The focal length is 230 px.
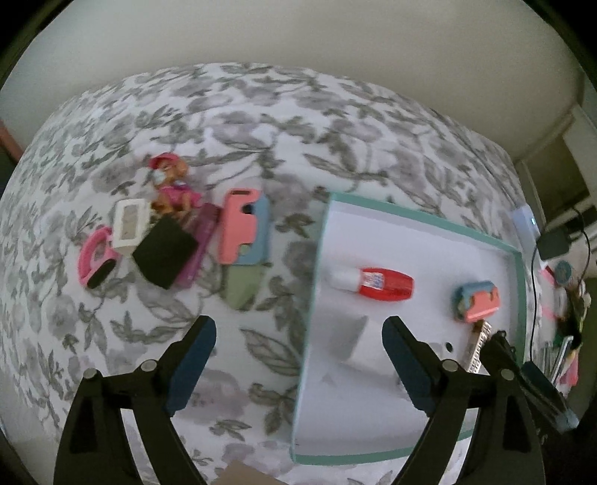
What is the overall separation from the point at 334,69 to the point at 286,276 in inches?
15.63

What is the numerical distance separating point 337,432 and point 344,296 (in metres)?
0.127

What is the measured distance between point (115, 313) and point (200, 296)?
100mm

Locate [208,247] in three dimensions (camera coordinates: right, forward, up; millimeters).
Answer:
(-81, 198, 8)

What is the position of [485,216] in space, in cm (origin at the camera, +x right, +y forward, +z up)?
(27.4, 24.8, 5.8)

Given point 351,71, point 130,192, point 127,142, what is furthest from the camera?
point 351,71

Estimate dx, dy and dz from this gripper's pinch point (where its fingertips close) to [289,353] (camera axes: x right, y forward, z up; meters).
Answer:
(-0.007, 0.049, -0.046)

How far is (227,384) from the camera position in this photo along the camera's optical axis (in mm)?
165

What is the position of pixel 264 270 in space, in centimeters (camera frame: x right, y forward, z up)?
(-2.8, 19.8, -1.2)

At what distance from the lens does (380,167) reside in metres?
0.240

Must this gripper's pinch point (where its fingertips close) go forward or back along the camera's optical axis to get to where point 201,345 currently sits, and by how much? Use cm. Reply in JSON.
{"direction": "back", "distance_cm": 3.9}

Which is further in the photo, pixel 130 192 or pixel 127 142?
pixel 127 142

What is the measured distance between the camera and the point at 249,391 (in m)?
0.166

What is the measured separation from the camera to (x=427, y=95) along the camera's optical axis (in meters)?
0.321

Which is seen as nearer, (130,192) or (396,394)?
(396,394)

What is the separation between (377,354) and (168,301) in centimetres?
18.1

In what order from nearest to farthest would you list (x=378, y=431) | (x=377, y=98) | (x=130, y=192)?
1. (x=378, y=431)
2. (x=130, y=192)
3. (x=377, y=98)

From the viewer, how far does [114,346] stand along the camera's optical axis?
0.519 ft

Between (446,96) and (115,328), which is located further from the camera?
(446,96)

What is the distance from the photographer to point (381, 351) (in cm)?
15.7

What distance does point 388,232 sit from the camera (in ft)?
0.711

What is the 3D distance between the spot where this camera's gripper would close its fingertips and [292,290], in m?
0.065

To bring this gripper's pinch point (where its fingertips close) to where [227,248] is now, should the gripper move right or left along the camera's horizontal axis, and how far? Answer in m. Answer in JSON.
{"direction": "left", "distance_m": 0.057}

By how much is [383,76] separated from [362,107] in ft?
0.478

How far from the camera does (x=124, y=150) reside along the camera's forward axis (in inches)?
8.78

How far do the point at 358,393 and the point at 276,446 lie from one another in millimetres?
88

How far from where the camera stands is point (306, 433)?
0.156 m
